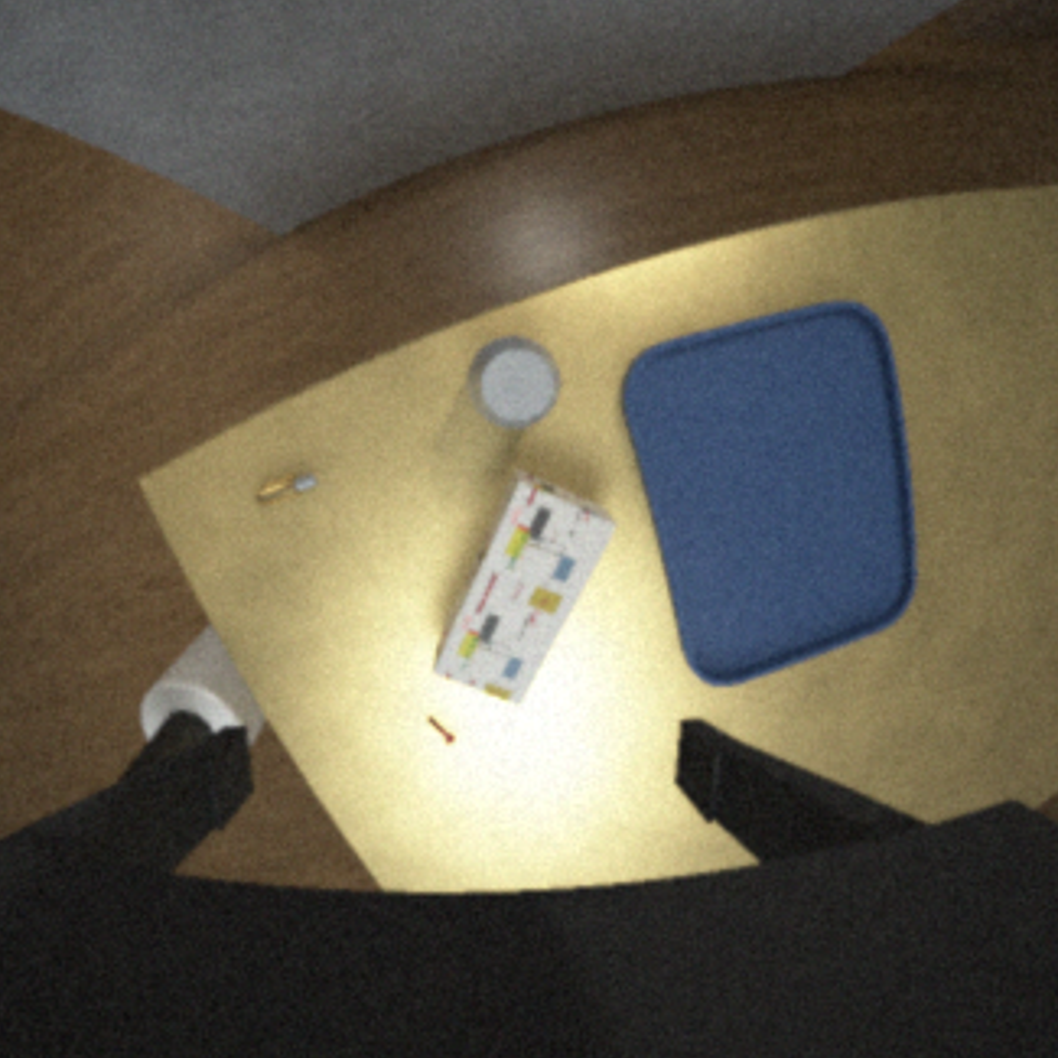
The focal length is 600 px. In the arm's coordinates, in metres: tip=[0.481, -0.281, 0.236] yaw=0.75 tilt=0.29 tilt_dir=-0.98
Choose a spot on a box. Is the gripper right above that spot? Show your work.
Box: pixel (522, 587)
Spot straight below the gripper: (477, 514)
Error right in the picture: about 0.026 m
Error up in the picture: about -0.032 m
Picture right, in the arm's axes = (cos(yaw), sin(yaw)) = (cos(0.75), sin(0.75)) = (0.732, 0.682)
Picture up, in the arm's axes = (-sin(yaw), cos(yaw)) = (-0.682, 0.732)
Move = error right * picture right + error up * picture up = 0.026 * (0.732, 0.682) + (-0.032) * (-0.682, 0.732) = (0.041, -0.006) m
Goal = tip + move = (0.481, -0.281) + (0.041, -0.006) = (0.522, -0.287) m
Length of the move = sqrt(0.041^2 + (-0.006)^2) = 0.041 m
Lined up (within 0.02 m)? 0.041 >= 0.02, so no
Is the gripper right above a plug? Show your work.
Plug: pixel (284, 489)
Spot straight below the gripper: (477, 514)
Error right in the picture: about -0.115 m
Error up in the picture: about 0.021 m
Picture right, in the arm's axes = (cos(yaw), sin(yaw)) = (cos(0.75), sin(0.75)) = (0.732, 0.682)
Picture up, in the arm's axes = (-sin(yaw), cos(yaw)) = (-0.682, 0.732)
Move = error right * picture right + error up * picture up = -0.115 * (0.732, 0.682) + 0.021 * (-0.682, 0.732) = (-0.099, -0.063) m
Goal = tip + move = (0.481, -0.281) + (-0.099, -0.063) = (0.382, -0.344) m
Length of the move = sqrt((-0.099)^2 + (-0.063)^2) = 0.117 m
Lined up (within 0.02 m)? 0.117 >= 0.02, so no
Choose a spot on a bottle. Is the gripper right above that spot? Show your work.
Bottle: pixel (512, 382)
Spot straight below the gripper: (477, 514)
Error right in the picture: about 0.018 m
Error up in the picture: about 0.083 m
Picture right, in the arm's axes = (cos(yaw), sin(yaw)) = (cos(0.75), sin(0.75)) = (0.732, 0.682)
Picture up, in the arm's axes = (-sin(yaw), cos(yaw)) = (-0.682, 0.732)
Move = error right * picture right + error up * picture up = 0.018 * (0.732, 0.682) + 0.083 * (-0.682, 0.732) = (-0.043, 0.073) m
Goal = tip + move = (0.481, -0.281) + (-0.043, 0.073) = (0.438, -0.208) m
Length of the move = sqrt((-0.043)^2 + 0.073^2) = 0.085 m
Lined up (within 0.02 m)? 0.085 >= 0.02, so no
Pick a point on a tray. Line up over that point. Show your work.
Tray: pixel (776, 486)
Spot straight below the gripper: (477, 514)
Error right in the picture: about 0.193 m
Error up in the picture: about 0.022 m
Picture right, in the arm's axes = (cos(yaw), sin(yaw)) = (cos(0.75), sin(0.75)) = (0.732, 0.682)
Picture up, in the arm's axes = (-sin(yaw), cos(yaw)) = (-0.682, 0.732)
Move = error right * picture right + error up * picture up = 0.193 * (0.732, 0.682) + 0.022 * (-0.682, 0.732) = (0.126, 0.148) m
Goal = tip + move = (0.481, -0.281) + (0.126, 0.148) = (0.607, -0.133) m
Length of the move = sqrt(0.126^2 + 0.148^2) = 0.194 m
Lined up already (within 0.02 m)? 0.194 >= 0.02, so no
